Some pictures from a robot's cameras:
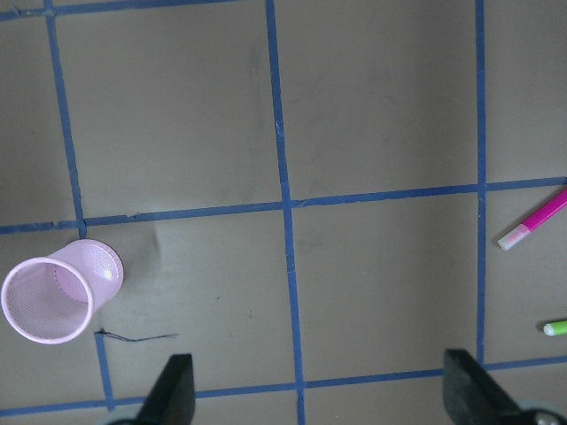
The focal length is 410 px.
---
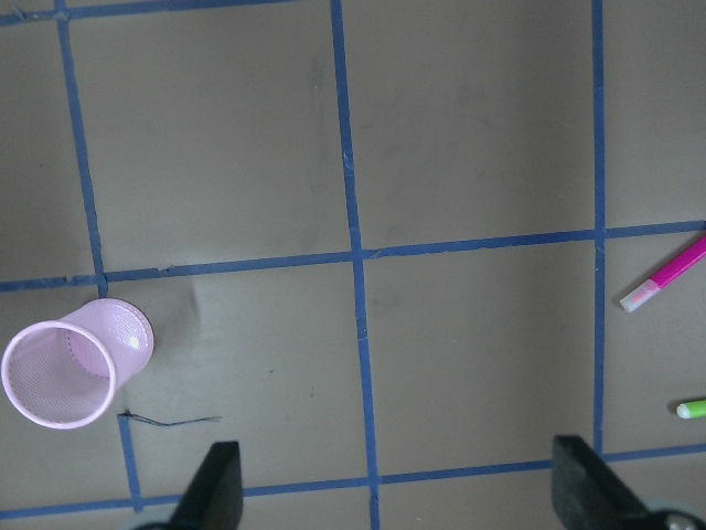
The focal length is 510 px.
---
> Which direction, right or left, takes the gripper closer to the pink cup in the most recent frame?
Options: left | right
left
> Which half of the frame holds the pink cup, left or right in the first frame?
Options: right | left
left
